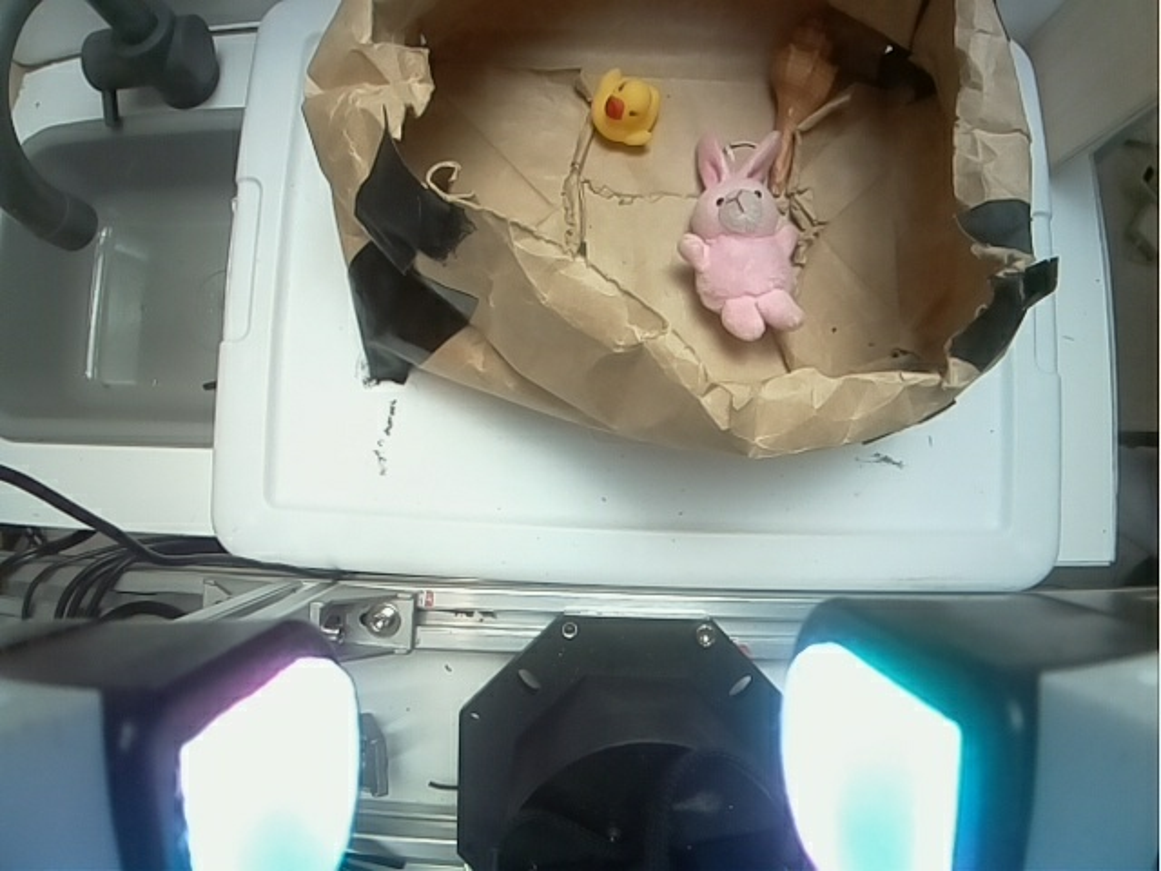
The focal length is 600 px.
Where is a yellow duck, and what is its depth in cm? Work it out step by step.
Location: (626, 104)
Edge pixels: (593, 96), (656, 121)
Size in the image = sqrt((656 - 593)^2 + (121 - 96)^2) = 68 px
Physical size ≈ 3.2 cm
Depth = focal length * physical size / size in the image = 600 * 3.2 / 68 = 28.2 cm
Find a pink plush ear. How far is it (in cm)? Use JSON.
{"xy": [759, 162], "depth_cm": 27.4}
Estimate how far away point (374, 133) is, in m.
0.184
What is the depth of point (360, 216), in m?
0.202
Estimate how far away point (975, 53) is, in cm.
18.0
